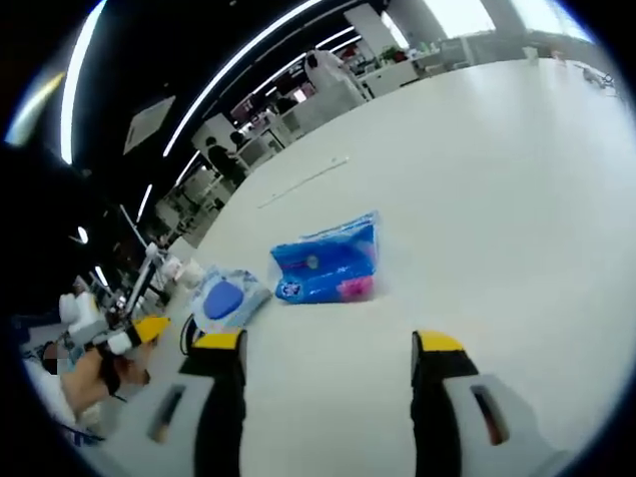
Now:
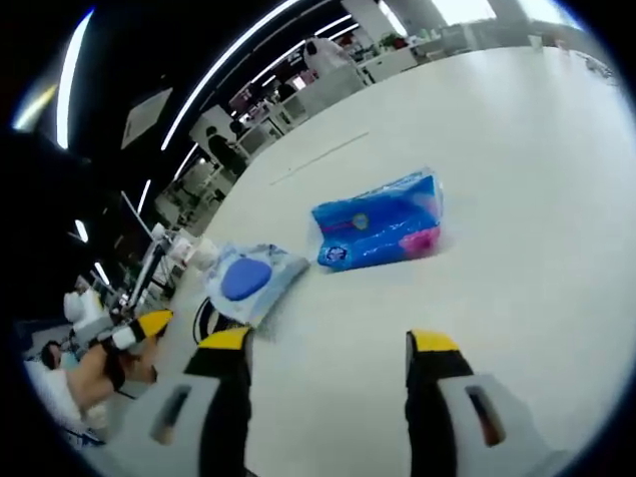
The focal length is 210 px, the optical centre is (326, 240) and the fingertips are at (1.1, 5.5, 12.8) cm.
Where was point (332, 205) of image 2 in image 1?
[288, 247]
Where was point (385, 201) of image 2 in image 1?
[332, 246]
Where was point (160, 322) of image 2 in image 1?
[156, 328]
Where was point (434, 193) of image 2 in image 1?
[373, 242]
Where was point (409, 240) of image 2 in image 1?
[346, 285]
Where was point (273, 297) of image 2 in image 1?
[241, 320]
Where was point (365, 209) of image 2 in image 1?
[316, 252]
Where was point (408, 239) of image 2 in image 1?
[345, 284]
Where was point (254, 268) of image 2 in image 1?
[231, 291]
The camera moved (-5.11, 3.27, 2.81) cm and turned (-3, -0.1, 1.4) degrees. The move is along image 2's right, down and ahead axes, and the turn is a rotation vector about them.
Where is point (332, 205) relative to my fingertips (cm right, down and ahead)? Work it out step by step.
Same point in image 1: (288, 247)
Lens distortion: small
Without the rotation = (288, 247) rotated by (3, 0.1, -1.4) degrees = (288, 237)
Disparity in x = 288 - 332 = -44 px
Pixels from centre = 288 - 326 = -38 px
Depth = (focal length * move right - pixels from centre * move ahead) / disparity = (210 * (-5.11) - (-38) * 2.81) / (-44) = (-1073.1 - (-106.78)) / (-44) = -966.32 / (-44) = 22.0 cm
Right of the camera = (x - centre x) * depth / focal length = (332 - 326) * 22.0 / 210 = 0.6 cm
Down from the camera = (y - centre y) * depth / focal length = (205 - 240) * 22.0 / 210 = -3.7 cm
Offset = (right, down, depth) - fingertips = (0.6, -3.7, 22.0) - (1.1, 5.5, 12.8) = (-0.5, -9.2, 9.2) cm
Between the fingers? no
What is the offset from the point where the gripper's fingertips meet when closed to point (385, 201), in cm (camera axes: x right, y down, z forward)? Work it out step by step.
Same point in image 1: (332, 246)
Lens distortion: small
Without the rotation = (332, 246) rotated by (3, 0.1, -1.4) degrees = (332, 235)
Disparity in x = 332 - 385 = -53 px
Pixels from centre = 332 - 326 = 6 px
Depth = (focal length * move right - pixels from centre * move ahead) / disparity = (210 * (-5.11) - 6 * 2.81) / (-53) = (-1073.1 - 16.86) / (-53) = -1089.96 / (-53) = 20.6 cm
Right of the camera: about 6.0 cm
Down from the camera: about -3.9 cm
Offset = (right, down, depth) - fingertips = (6.0, -3.9, 20.6) - (1.1, 5.5, 12.8) = (4.9, -9.4, 7.8) cm
Between the fingers? no
